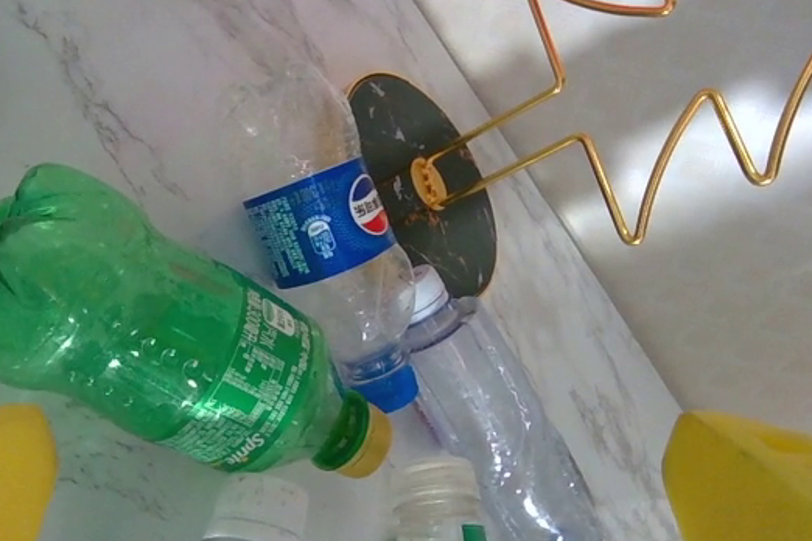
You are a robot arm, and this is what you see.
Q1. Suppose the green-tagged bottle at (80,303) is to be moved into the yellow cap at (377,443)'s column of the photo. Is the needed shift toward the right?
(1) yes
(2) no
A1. 1

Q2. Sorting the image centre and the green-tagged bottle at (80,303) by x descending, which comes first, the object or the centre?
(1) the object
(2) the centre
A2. 2

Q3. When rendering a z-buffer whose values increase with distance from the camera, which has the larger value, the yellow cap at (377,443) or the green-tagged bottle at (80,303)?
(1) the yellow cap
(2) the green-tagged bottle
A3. 1

